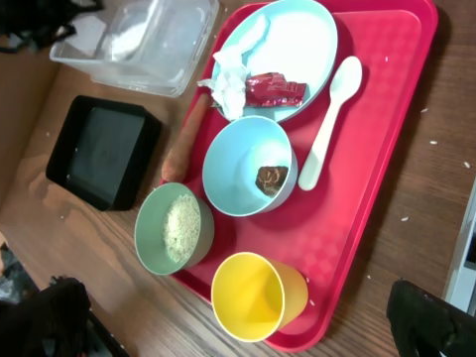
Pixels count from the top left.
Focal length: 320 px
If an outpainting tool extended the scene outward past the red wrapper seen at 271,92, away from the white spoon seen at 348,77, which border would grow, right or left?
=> left
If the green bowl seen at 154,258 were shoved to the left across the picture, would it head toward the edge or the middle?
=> the edge
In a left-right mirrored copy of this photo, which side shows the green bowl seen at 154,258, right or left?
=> right
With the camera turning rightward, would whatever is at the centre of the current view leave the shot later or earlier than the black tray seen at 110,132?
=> later
